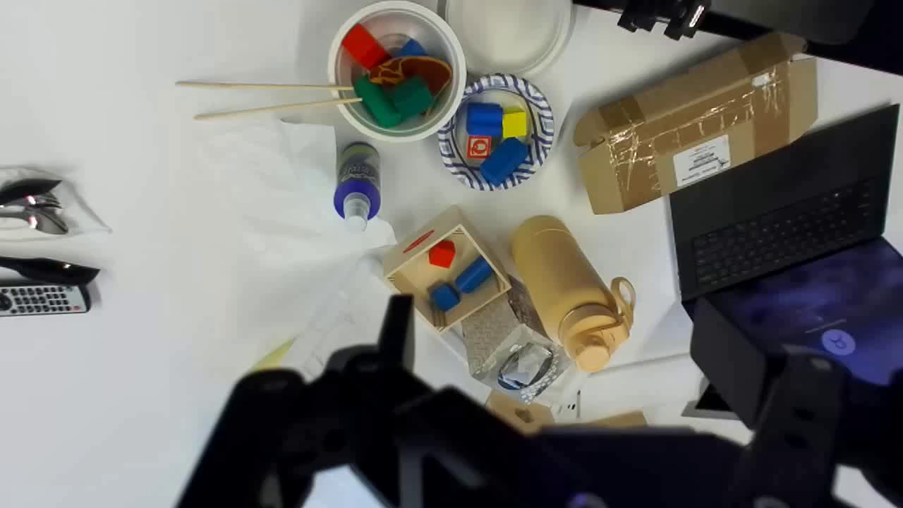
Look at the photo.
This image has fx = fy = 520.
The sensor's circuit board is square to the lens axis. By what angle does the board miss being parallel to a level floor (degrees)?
Roughly 30 degrees

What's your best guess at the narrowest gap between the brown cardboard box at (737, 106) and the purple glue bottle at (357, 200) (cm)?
Roughly 25.2 cm

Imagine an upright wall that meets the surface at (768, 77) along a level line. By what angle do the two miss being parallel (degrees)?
Roughly 88 degrees

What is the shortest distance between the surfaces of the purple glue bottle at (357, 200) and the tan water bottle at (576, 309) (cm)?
Roughly 21.8 cm

